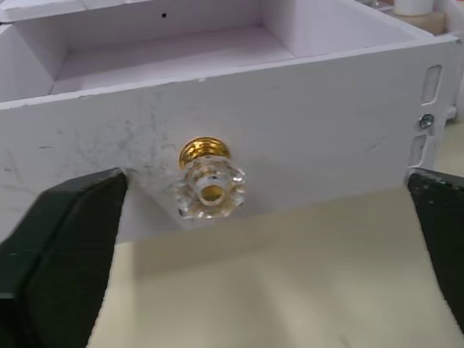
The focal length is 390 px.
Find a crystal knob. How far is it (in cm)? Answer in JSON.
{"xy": [209, 190], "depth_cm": 10.3}
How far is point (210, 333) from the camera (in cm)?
16.4
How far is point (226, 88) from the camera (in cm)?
9.8
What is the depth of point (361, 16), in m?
0.144
